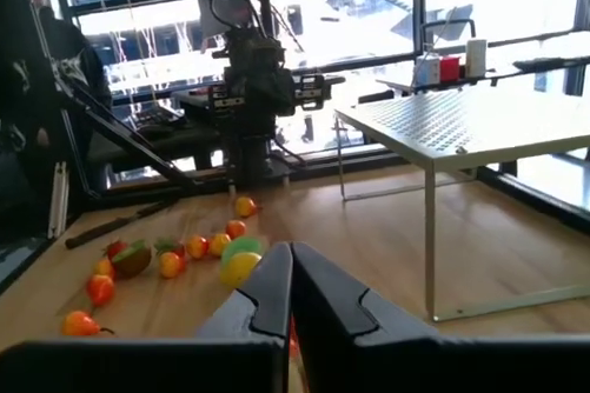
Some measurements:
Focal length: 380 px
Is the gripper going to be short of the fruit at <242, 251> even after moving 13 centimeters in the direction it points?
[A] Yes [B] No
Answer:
A
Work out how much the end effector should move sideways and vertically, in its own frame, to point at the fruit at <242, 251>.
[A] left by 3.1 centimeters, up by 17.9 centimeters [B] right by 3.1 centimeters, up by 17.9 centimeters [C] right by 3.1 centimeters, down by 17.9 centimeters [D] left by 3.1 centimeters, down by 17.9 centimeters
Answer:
D
